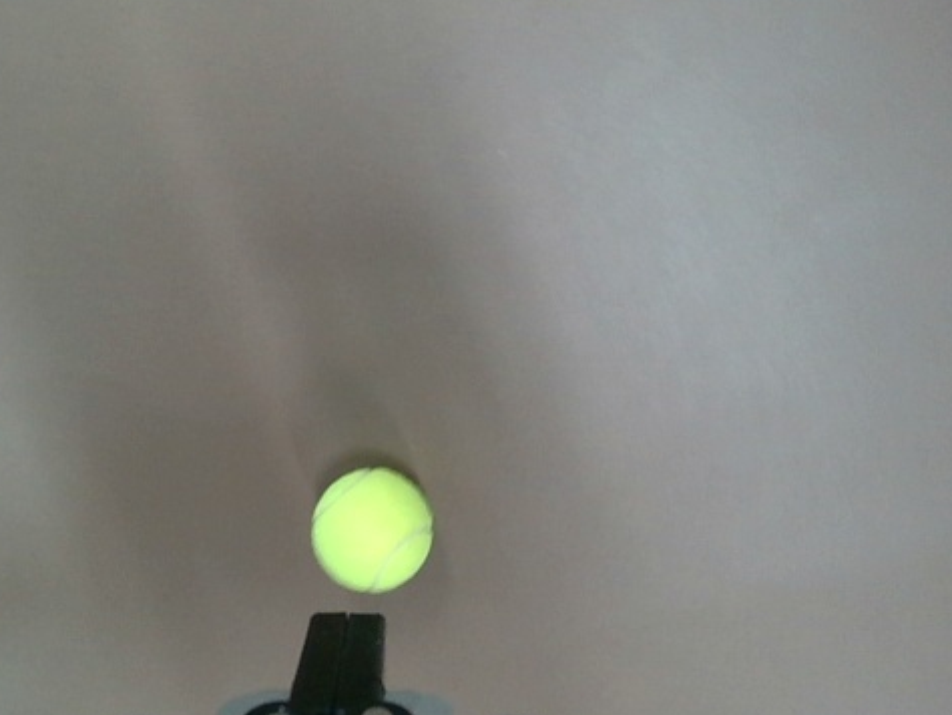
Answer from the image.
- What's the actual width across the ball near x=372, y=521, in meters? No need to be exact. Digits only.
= 0.06
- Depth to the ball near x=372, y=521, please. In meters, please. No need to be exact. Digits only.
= 0.40
